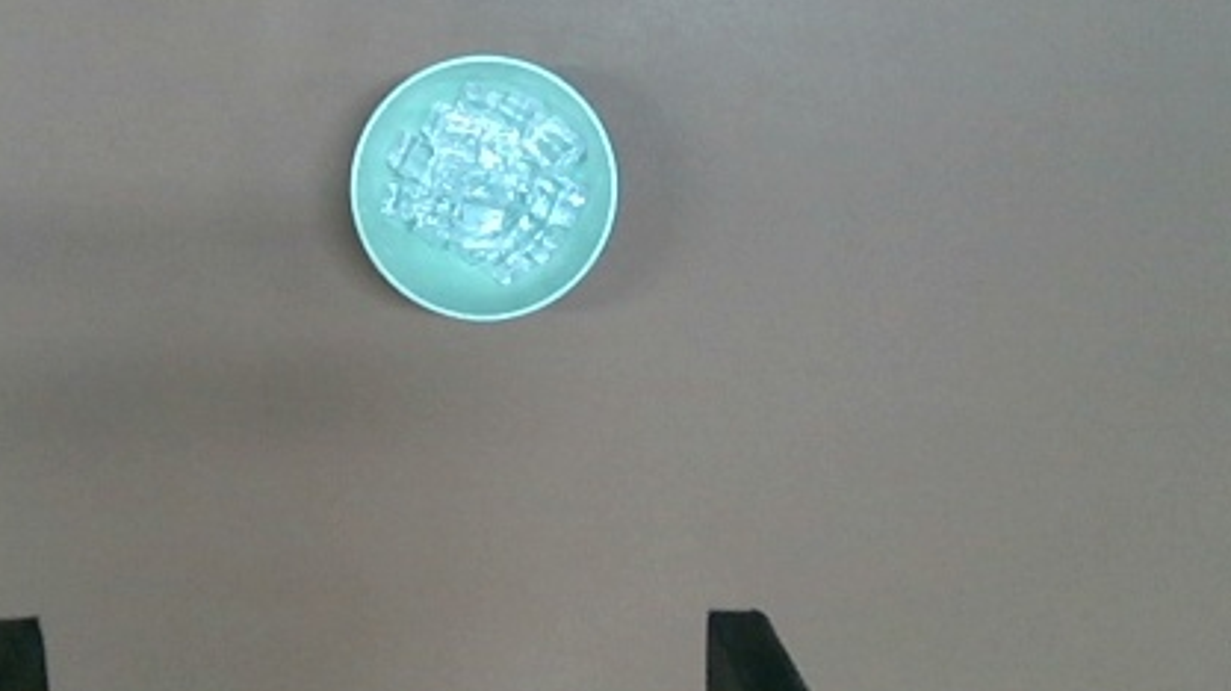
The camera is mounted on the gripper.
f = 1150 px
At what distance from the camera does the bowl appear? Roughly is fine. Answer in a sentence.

The bowl has a depth from the camera of 60 cm.

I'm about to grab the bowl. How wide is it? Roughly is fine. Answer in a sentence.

The physical width of the bowl comes out to 14 cm.

